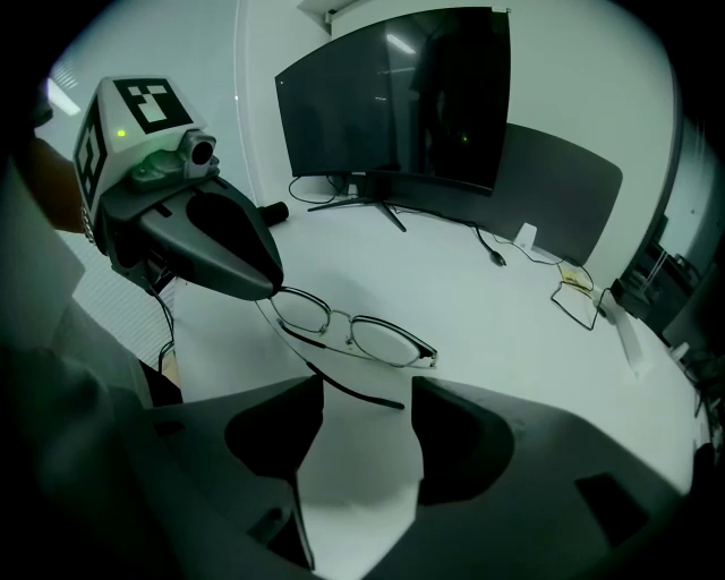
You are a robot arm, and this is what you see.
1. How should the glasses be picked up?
Gently by the frame, avoiding the lenses
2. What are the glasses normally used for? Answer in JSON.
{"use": "helping someone see clearly"}
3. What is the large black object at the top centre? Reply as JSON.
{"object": "curved monitor"}
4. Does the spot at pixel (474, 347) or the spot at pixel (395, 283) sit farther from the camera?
the spot at pixel (395, 283)
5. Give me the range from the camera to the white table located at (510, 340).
about 15.9 cm
